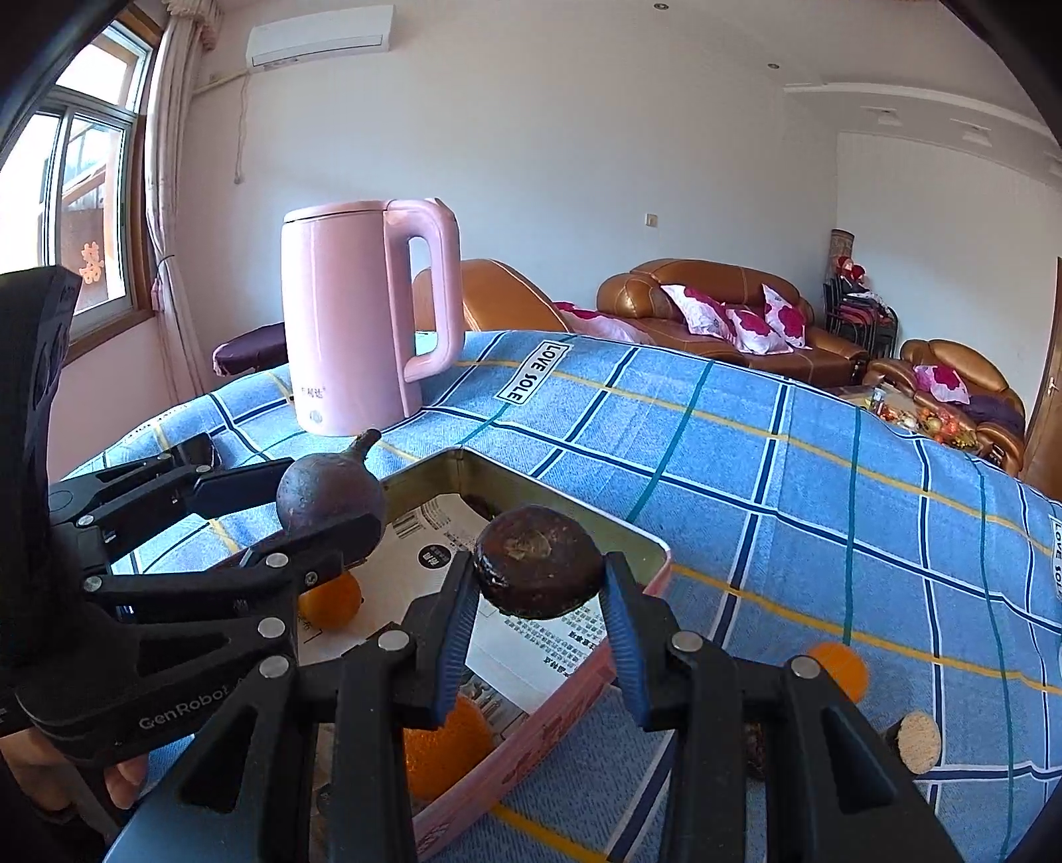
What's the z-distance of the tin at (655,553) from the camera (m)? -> 0.174 m.
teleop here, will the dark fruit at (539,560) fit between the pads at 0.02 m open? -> No.
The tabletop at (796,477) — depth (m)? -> 0.263 m.
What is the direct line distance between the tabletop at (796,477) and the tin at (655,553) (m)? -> 0.171 m.
